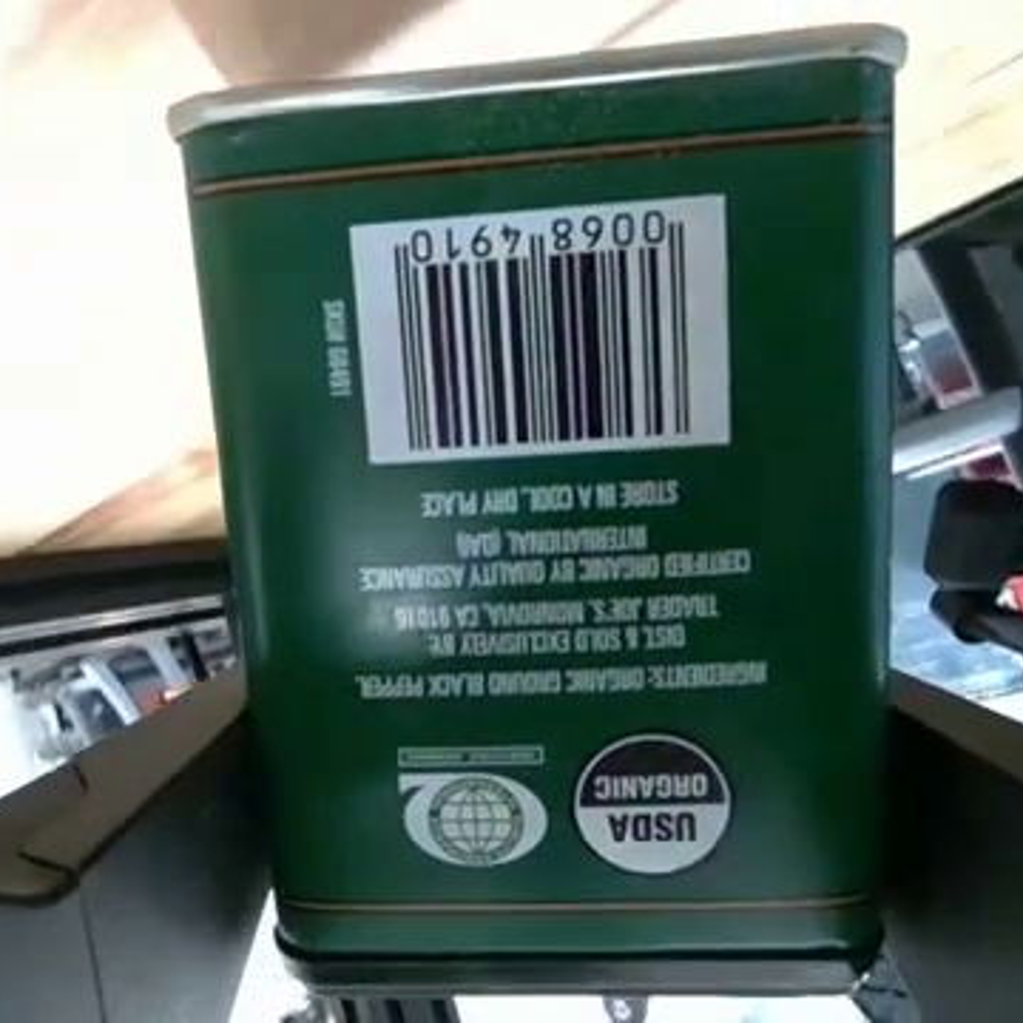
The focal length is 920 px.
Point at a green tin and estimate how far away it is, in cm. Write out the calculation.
Location: (547, 257)
Edges: (225, 507), (885, 507)
Span in pixels = 885 - 225 = 660 px
True span ~ 5.4 cm
Depth = focal length * true span / span in pixels = 920 * 5.4 / 660 = 7.5 cm
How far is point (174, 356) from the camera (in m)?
0.151
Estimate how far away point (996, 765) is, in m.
0.070
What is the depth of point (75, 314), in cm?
12.5
